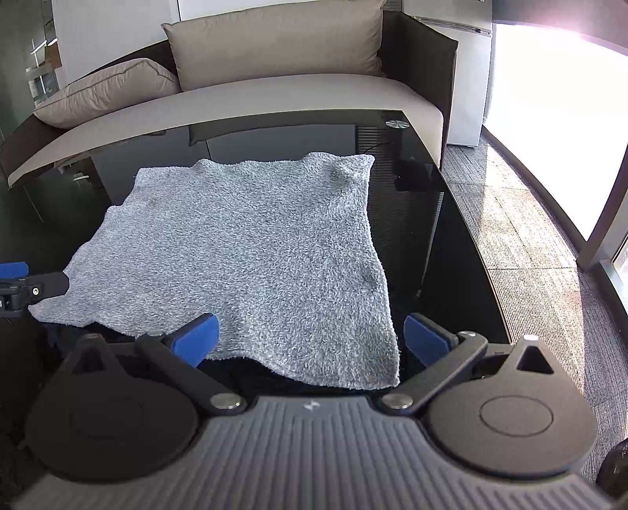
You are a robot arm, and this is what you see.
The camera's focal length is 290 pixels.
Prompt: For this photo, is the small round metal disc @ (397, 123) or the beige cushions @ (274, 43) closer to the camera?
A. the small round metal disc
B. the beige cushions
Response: A. the small round metal disc

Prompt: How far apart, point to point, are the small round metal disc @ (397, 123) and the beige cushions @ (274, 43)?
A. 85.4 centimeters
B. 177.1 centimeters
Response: A. 85.4 centimeters

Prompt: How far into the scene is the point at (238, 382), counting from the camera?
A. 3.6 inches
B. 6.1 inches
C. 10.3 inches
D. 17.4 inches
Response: B. 6.1 inches

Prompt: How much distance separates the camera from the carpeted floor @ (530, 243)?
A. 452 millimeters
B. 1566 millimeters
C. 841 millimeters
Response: C. 841 millimeters

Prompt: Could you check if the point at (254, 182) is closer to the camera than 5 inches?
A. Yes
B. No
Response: B. No

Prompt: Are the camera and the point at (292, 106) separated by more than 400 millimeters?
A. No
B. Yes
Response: B. Yes

